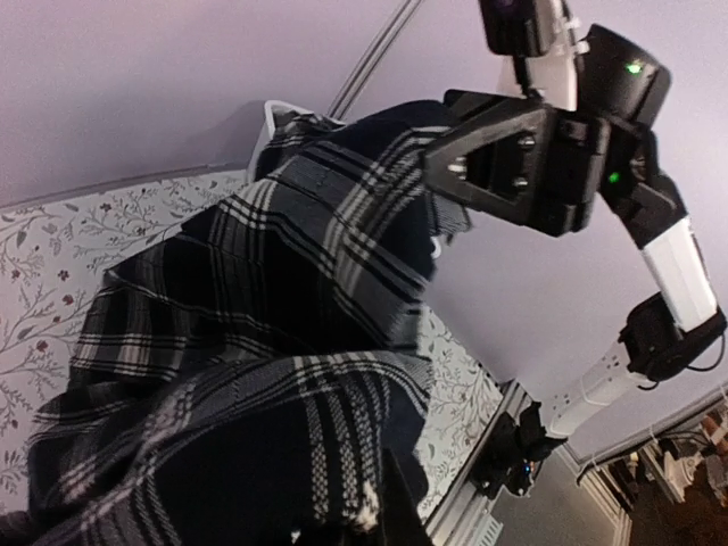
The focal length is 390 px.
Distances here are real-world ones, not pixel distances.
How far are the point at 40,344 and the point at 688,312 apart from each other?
2.448 ft

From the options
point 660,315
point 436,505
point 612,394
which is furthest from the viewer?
point 436,505

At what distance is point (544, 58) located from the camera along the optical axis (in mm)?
180

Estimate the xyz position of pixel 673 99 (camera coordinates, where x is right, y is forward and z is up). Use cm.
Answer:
(53.5, 46.8, 28.7)

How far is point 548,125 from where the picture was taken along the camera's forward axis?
18.1 centimetres

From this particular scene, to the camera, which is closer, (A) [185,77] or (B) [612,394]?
(B) [612,394]

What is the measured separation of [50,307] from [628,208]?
2.040 feet

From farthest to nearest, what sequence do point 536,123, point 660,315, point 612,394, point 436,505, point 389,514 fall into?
point 436,505 > point 612,394 > point 660,315 > point 536,123 > point 389,514

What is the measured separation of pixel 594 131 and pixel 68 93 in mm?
578

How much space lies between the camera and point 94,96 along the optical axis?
1.364 ft

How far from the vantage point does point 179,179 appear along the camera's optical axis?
25.39 inches

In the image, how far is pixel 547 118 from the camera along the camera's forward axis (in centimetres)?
17.8

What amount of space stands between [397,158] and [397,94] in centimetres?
72.3

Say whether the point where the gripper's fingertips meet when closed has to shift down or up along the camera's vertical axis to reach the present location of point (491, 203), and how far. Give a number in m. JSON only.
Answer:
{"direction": "up", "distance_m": 0.084}

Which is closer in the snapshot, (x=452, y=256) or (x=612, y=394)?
(x=612, y=394)

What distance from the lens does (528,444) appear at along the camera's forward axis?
546 mm

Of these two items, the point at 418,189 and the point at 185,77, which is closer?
the point at 418,189

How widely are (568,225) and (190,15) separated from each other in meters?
0.535

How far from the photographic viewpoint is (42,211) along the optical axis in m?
0.440

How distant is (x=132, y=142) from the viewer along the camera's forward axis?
0.532 metres

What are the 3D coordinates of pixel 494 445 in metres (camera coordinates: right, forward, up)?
(0.246, 0.634, -0.326)

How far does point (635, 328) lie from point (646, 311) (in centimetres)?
2.7

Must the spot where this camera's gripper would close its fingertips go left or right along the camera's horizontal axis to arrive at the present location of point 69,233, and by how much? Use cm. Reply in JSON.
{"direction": "left", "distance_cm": 42.1}

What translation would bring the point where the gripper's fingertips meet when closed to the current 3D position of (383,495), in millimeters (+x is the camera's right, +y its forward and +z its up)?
(4, -24, 5)

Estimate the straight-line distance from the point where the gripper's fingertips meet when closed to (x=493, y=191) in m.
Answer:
0.145

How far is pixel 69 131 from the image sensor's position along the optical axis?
424 mm

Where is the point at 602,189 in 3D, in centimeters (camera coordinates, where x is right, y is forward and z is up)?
(19.2, 26.3, 6.2)
